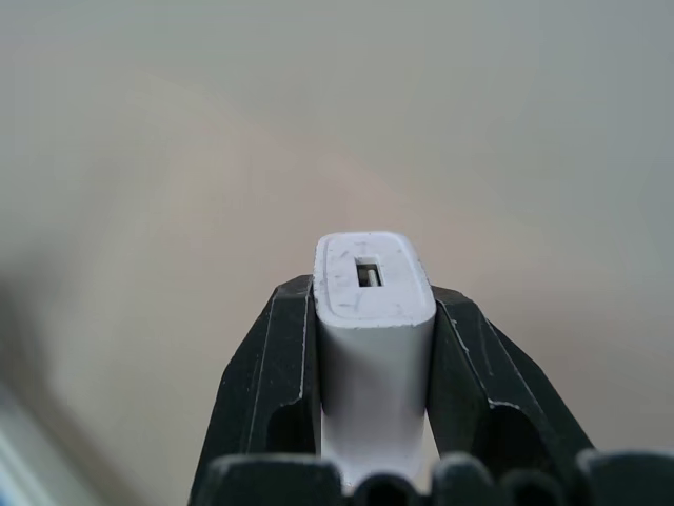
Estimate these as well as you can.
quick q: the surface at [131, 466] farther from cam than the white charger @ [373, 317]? yes
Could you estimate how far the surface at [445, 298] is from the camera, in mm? about 81 mm
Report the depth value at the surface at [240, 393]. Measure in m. about 0.061 m
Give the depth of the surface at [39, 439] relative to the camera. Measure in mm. about 223 mm
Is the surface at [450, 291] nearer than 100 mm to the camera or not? yes
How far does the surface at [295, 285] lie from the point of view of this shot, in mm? about 86 mm
